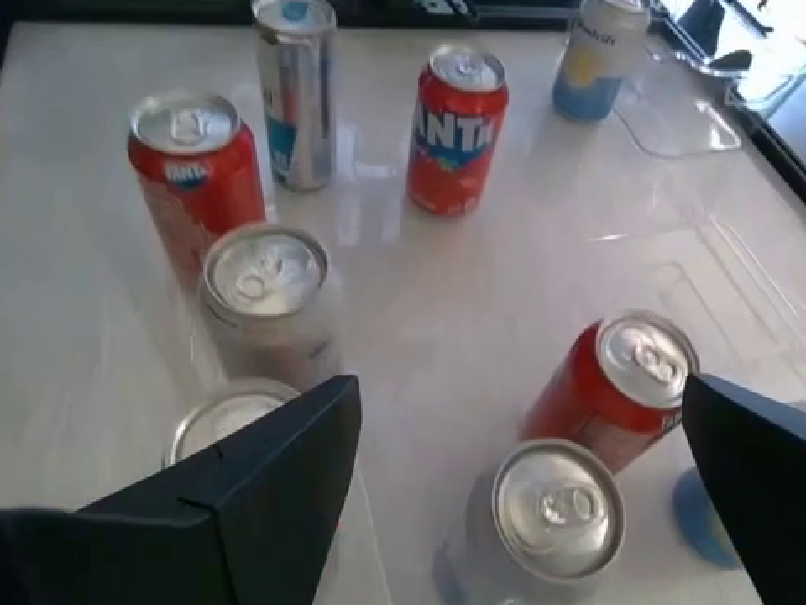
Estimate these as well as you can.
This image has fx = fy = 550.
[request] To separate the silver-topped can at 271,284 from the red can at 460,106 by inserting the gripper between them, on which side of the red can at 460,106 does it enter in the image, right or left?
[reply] Left.
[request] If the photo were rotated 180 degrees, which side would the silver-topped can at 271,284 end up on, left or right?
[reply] Right.
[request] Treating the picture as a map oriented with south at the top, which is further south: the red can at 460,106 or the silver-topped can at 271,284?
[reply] The red can.
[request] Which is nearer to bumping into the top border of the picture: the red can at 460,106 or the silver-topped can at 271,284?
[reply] The red can.
